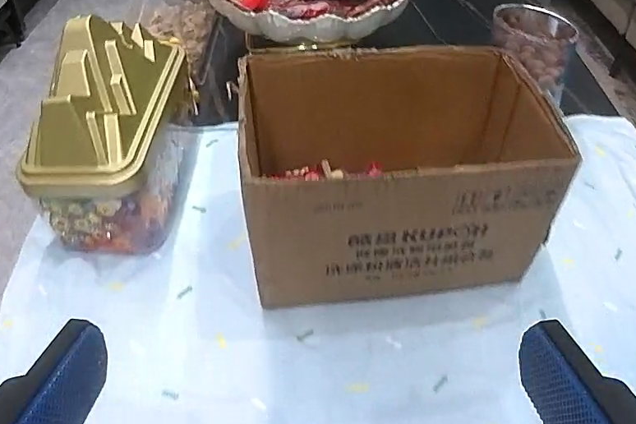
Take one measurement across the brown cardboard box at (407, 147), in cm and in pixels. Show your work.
True size ≈ 20.3 cm
Edges: (399, 48), (421, 292)
Apparent size = sqrt((421 - 399)^2 + (292 - 48)^2) = 245 px
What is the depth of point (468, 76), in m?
0.430
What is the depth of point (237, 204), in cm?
49.1
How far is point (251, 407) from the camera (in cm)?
35.0
